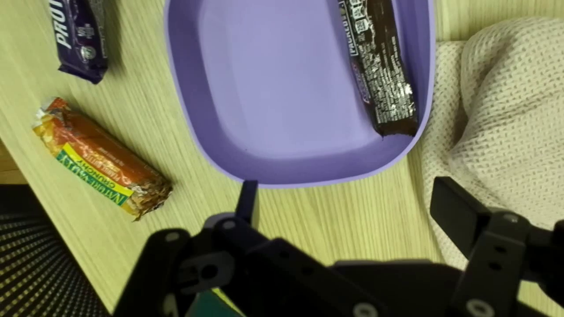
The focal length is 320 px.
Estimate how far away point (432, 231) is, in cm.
31.1
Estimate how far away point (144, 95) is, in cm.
27.3
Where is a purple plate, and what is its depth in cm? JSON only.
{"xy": [278, 84], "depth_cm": 26.2}
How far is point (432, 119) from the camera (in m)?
0.246
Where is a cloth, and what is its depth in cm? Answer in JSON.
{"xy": [506, 123], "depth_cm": 19.9}
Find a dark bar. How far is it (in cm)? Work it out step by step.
Position in the image: (381, 70)
Endpoints: (353, 73), (402, 61)
Size in the image = sqrt((402 - 353)^2 + (73 - 61)^2) = 50 px
True size: about 3.4 cm
Depth = focal length * true size / size in the image = 320 * 3.4 / 50 = 21.8 cm
